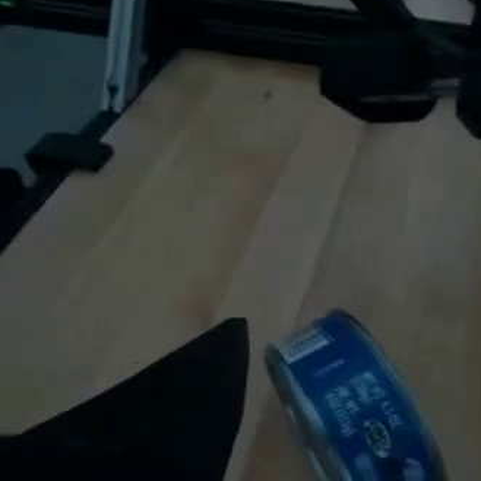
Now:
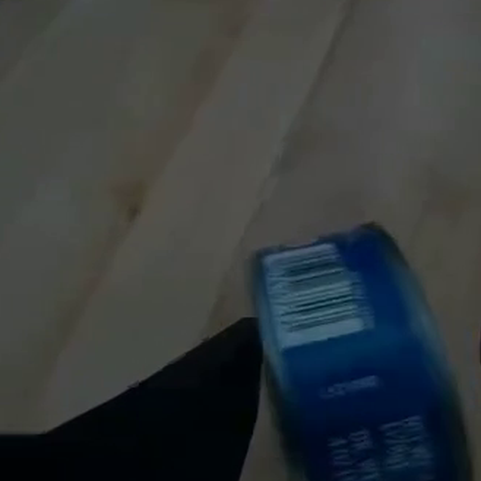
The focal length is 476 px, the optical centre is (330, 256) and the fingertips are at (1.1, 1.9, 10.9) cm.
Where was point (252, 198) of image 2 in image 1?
[292, 310]
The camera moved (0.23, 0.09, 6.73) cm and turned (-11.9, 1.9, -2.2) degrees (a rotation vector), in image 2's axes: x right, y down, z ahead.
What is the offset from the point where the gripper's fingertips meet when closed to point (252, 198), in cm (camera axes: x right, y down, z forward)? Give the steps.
Match in image 1: (292, 310)
Lens distortion: small
Without the rotation = (292, 310) rotated by (11.9, -1.9, 2.2) degrees = (276, 209)
Disparity in x = 276 − 252 = 24 px
Pixels from centre = 276 − 330 = -54 px
Depth = (focal length × move right − pixels from centre × move ahead) / disparity = (476 × 0.23 − (-54) × 6.73) / 24 = (109.48 − (-363.42)) / 24 = 472.9 / 24 = 19.7 cm
Right of the camera = (x − centre x) × depth / focal length = (252 − 330) × 19.7 / 476 = -3.2 cm
Down from the camera = (y − centre y) × depth / focal length = (198 − 256) × 19.7 / 476 = -2.4 cm
From the fingertips = (right, down, depth) − fingertips = (-3.2, -2.4, 19.7) − (1.1, 1.9, 10.9) = (-4.3, -4.3, 8.8) cm
If I closed now, would that point be between the fingertips? no
